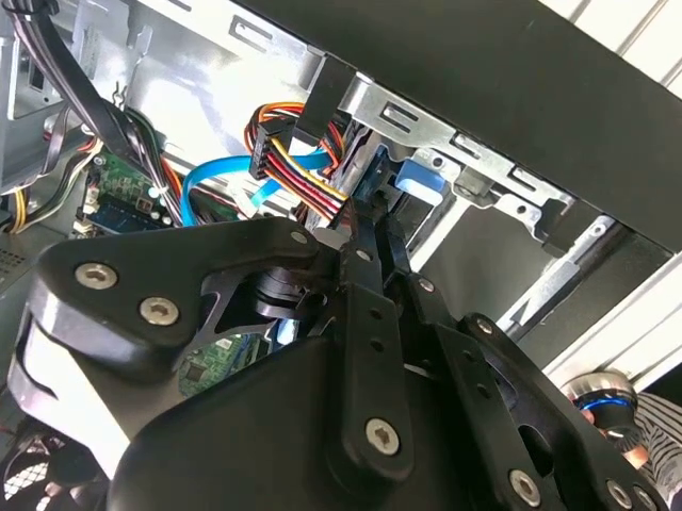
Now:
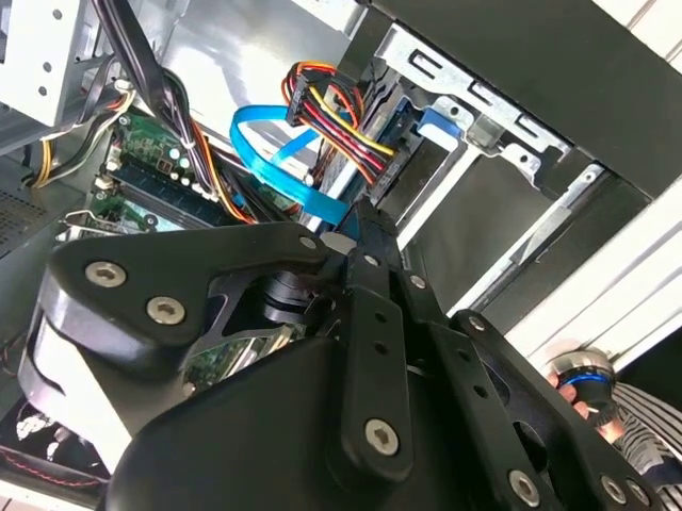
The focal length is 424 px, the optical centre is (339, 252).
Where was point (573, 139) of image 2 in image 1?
[576, 194]
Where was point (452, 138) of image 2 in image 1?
[435, 193]
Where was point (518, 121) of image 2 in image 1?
[511, 174]
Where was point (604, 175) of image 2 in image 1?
[616, 227]
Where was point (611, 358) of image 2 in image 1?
[631, 378]
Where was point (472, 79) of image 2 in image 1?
[454, 130]
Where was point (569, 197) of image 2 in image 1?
[576, 252]
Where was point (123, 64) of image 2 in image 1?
[76, 116]
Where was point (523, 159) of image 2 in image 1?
[521, 209]
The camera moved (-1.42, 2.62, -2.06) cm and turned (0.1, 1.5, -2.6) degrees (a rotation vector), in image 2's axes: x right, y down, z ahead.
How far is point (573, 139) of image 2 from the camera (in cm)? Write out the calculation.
Same point in image 1: (576, 194)
Lens distortion: small
With the camera's turn undone = (576, 194) rotated by (-0.1, -1.5, 2.6) degrees = (564, 206)
Disparity in y = 206 - 139 = 67 px
Pixels from centre = 206 - 252 = -46 px
Depth = (focal length · move down - pixels from centre · move ahead) / disparity = (424 · 2.62 - (-46) · (-2.06)) / 67 = (1110.88 - 94.76) / 67 = 1016.12 / 67 = 15.2 cm
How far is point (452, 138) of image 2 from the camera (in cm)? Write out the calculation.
Same point in image 1: (435, 193)
Lens distortion: small
With the camera's turn undone = (435, 193) rotated by (-0.1, -1.5, 2.6) degrees = (426, 198)
Disparity in y = 198 - 138 = 60 px
Pixels from centre = 198 - 252 = -54 px
Depth = (focal length · move down - pixels from centre · move ahead) / disparity = (424 · 2.62 - (-54) · (-2.06)) / 60 = (1110.88 - 111.24) / 60 = 999.64 / 60 = 16.7 cm
